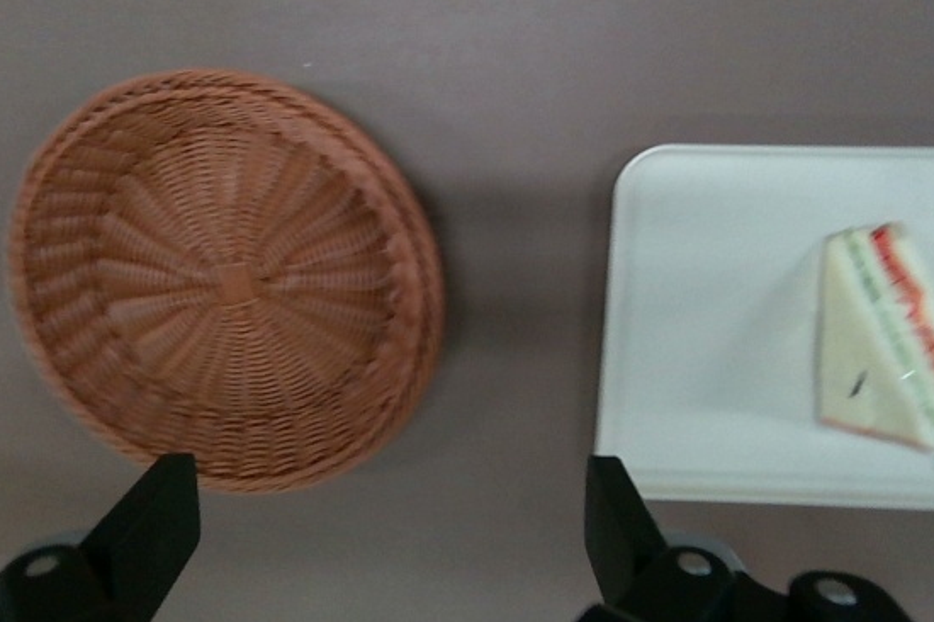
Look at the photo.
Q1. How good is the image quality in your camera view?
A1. Slightly blurry and somewhat dim

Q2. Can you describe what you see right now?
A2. I see a round brown wicker basket on the left and a white tray holding a triangular sandwich on the right, on a grey-brown surface, with my black gripper fingers at the bottom.

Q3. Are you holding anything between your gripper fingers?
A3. No, nothing is held.

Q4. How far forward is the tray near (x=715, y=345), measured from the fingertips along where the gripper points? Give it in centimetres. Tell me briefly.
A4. Approx. 30.2cm.

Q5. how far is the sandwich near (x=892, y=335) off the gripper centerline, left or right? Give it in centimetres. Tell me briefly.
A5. About 29.8cm to the right.

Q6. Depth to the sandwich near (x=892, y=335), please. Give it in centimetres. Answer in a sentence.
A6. I'd say 41.7cm.

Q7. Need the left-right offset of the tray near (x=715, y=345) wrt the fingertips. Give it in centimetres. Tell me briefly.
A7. From here, 20.8cm to the right.

